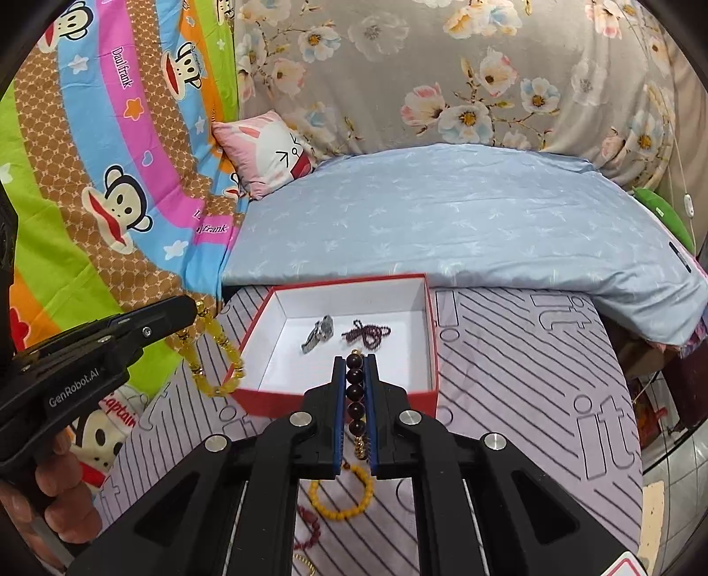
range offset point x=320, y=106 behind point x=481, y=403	649 mm
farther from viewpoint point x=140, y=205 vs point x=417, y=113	Point x=417, y=113
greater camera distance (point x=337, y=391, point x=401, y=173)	Point x=401, y=173
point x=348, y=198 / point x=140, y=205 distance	538 mm
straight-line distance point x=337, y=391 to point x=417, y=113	1100 mm
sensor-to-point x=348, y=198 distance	703 mm
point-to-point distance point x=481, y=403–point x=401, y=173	769 mm
